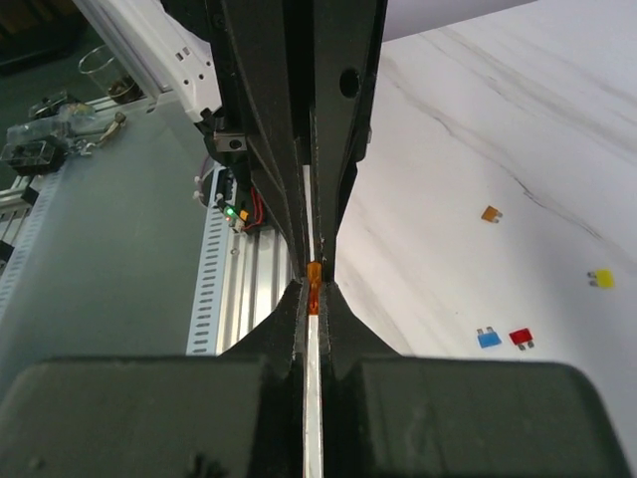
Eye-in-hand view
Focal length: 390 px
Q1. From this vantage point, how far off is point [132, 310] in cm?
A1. 53.9 cm

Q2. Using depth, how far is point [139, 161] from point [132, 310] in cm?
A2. 30.9 cm

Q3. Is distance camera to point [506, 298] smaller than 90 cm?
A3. yes

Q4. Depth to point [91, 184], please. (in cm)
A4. 72.1 cm

